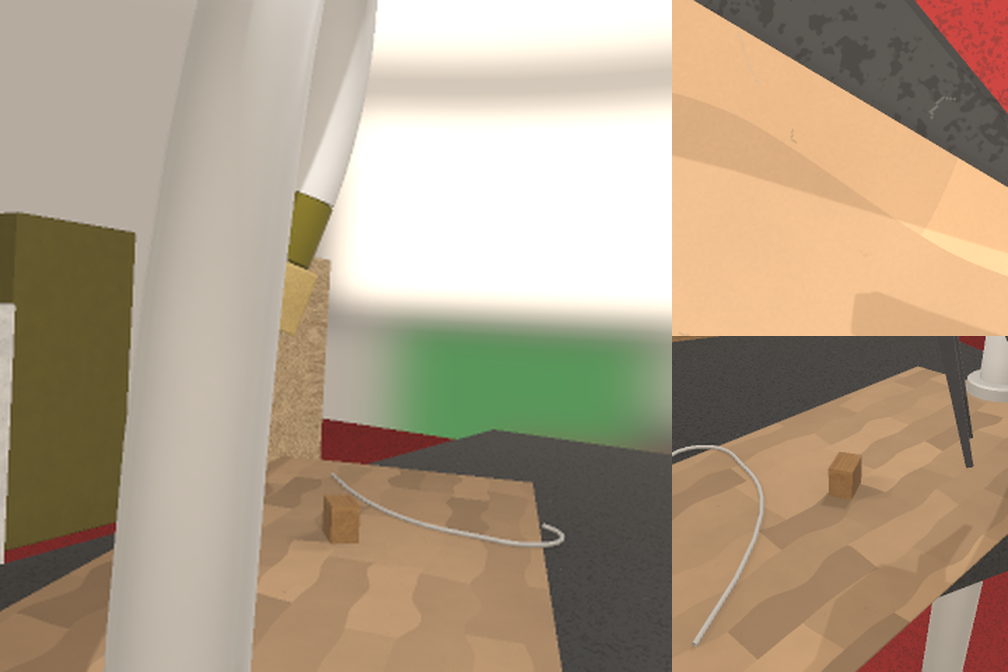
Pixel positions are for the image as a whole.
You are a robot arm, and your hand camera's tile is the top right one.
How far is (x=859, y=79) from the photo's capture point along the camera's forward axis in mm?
179

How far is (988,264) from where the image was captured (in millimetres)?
175

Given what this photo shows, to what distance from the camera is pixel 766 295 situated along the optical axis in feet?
0.57

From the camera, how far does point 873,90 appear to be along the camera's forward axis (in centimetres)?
17.9

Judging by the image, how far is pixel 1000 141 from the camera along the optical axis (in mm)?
179

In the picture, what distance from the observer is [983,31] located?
0.89 meters
